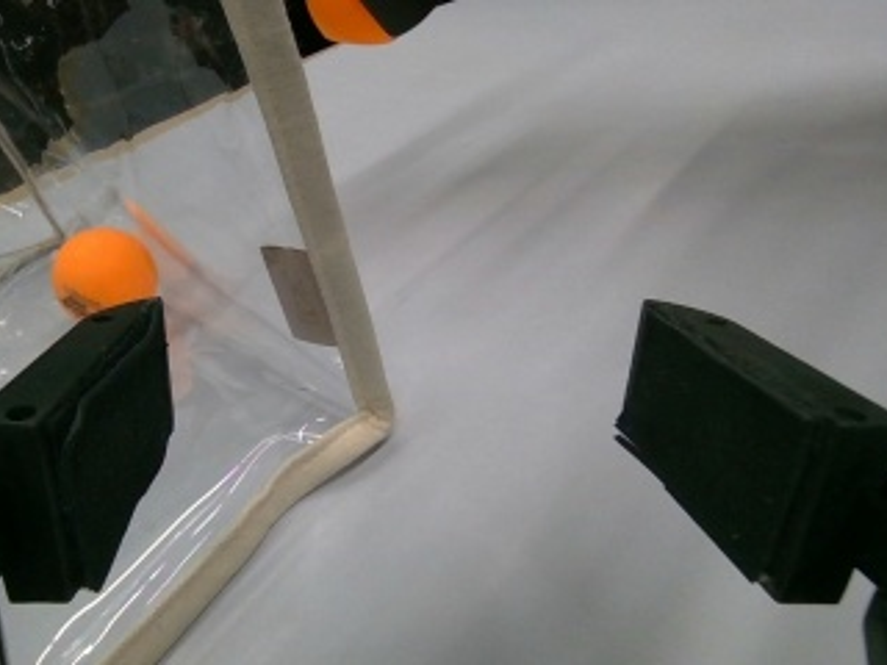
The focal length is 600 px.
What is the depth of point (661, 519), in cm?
14.8
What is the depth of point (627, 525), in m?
0.148
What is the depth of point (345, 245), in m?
0.149
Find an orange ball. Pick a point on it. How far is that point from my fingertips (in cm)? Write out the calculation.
Where the fingertips would meet: pixel (411, 343), depth: about 11.2 cm
Orange ball: pixel (101, 270), depth: about 22.9 cm
Forward = object depth - fingertip depth = 22.9 - 11.2 = 11.7 cm
Right of the fingertips: about -10.8 cm
Down from the fingertips: about -2.6 cm
Straight-line distance = sqrt(forward^2 + right^2 + down^2) = sqrt(11.7^2 + (-10.8)^2 + (-2.6)^2) = 16.1 cm
